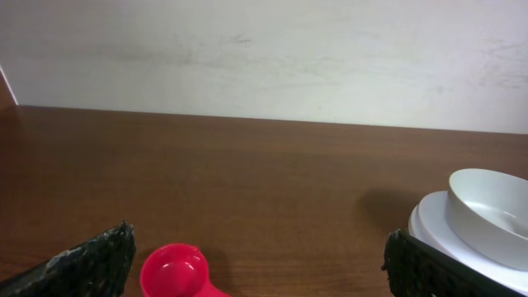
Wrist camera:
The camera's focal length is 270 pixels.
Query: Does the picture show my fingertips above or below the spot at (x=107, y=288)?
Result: above
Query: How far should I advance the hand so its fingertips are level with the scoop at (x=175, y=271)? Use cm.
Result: 10.9cm
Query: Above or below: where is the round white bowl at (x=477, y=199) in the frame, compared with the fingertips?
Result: above
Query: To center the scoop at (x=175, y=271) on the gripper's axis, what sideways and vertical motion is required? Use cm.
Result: left 8.6cm, then down 14.8cm
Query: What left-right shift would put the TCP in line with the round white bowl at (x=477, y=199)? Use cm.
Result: right 26.2cm
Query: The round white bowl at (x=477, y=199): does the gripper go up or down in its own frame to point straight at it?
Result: down
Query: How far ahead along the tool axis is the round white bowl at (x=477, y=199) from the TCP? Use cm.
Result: 19.6cm
